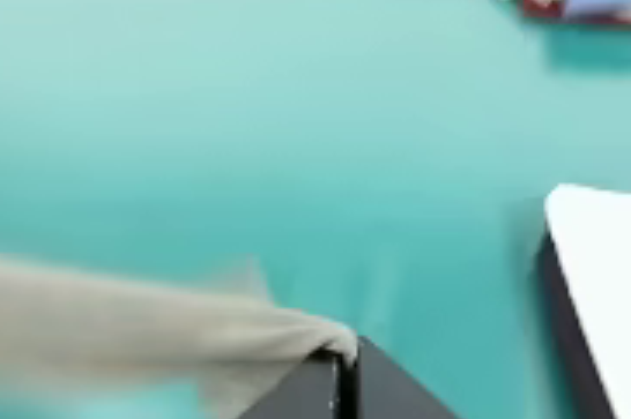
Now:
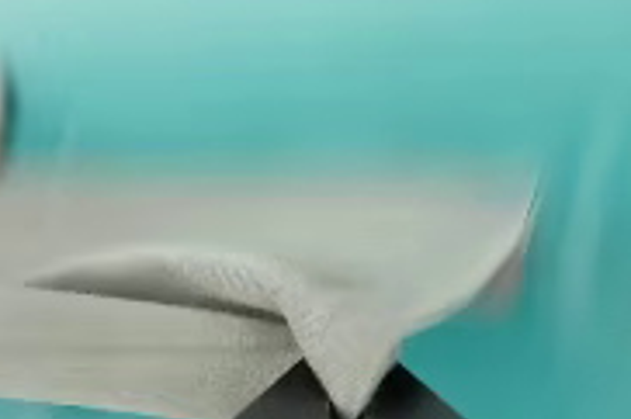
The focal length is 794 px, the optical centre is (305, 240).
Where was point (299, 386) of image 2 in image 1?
on the gripper
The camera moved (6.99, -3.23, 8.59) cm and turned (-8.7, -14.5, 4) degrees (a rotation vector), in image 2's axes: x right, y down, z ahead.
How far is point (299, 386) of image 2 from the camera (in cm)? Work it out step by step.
Same point in image 1: it moves with the camera, so can't triangulate
Depth ≈ 13.8 cm
